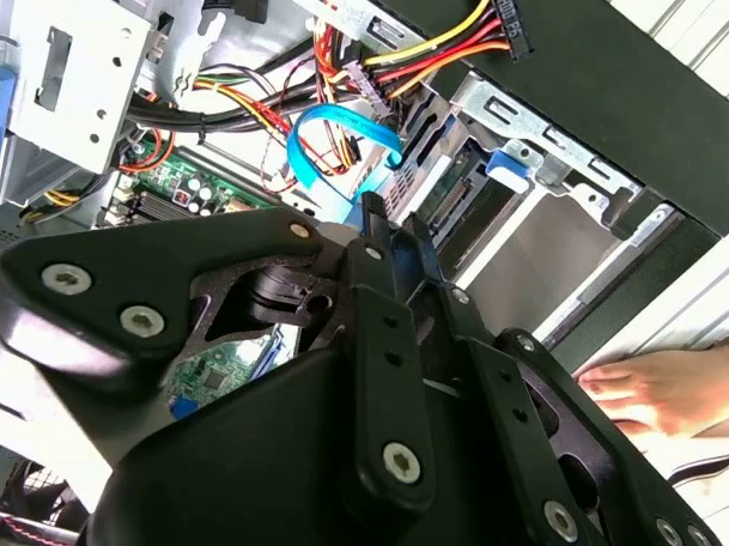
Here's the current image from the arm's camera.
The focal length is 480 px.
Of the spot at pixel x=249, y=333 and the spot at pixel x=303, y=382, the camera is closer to the spot at pixel x=303, y=382.
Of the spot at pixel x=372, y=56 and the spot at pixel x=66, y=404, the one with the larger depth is the spot at pixel x=372, y=56.
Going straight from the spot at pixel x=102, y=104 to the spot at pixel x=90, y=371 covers 0.133 meters.
